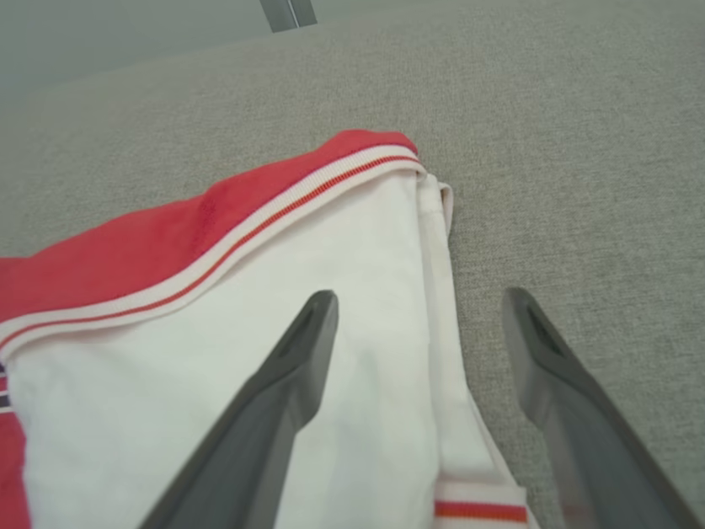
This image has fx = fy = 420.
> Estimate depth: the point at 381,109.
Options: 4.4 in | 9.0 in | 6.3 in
9.0 in
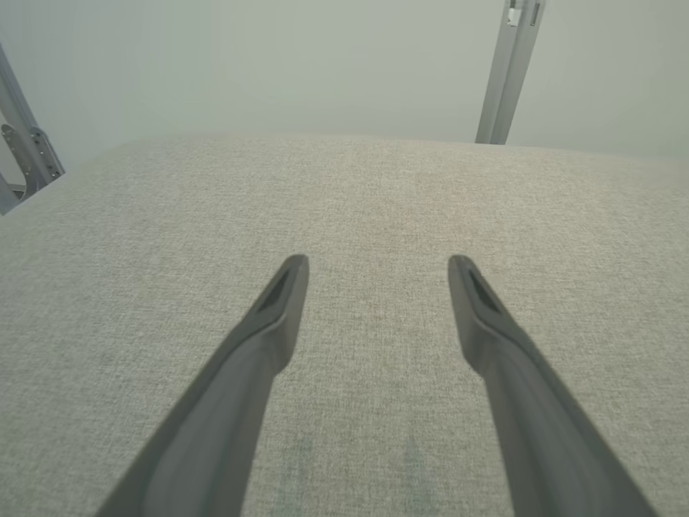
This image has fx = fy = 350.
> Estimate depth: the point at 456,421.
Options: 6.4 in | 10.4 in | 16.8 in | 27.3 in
6.4 in
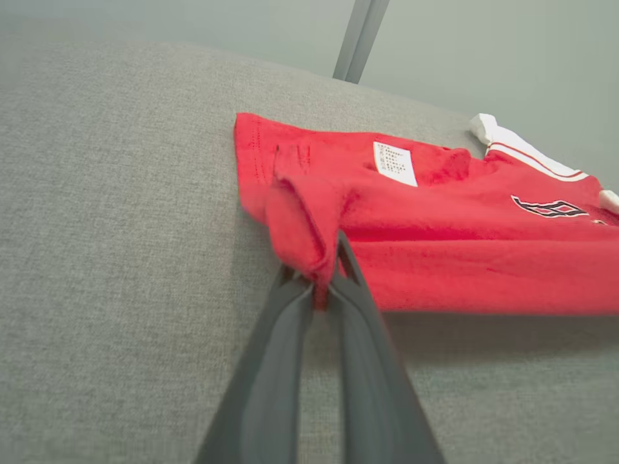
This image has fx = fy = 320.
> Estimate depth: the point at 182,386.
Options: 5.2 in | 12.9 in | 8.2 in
5.2 in
